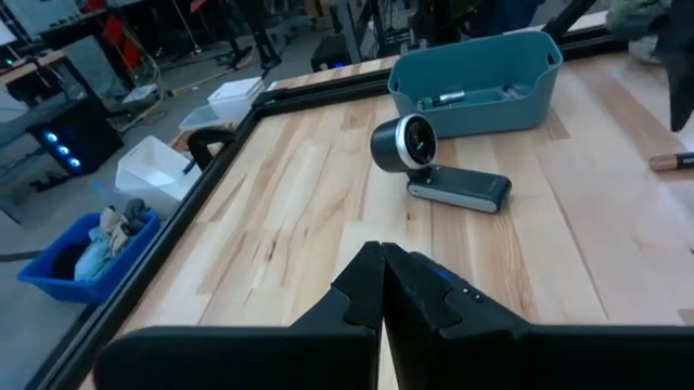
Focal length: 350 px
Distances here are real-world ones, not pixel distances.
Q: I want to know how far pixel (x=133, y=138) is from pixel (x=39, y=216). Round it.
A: About 3 feet, straight-line.
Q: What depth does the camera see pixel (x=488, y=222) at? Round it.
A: Depth: 1 foot.
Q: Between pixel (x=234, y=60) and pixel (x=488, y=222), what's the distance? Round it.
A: 15 feet or so.
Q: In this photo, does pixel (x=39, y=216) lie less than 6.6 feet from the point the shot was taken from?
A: No
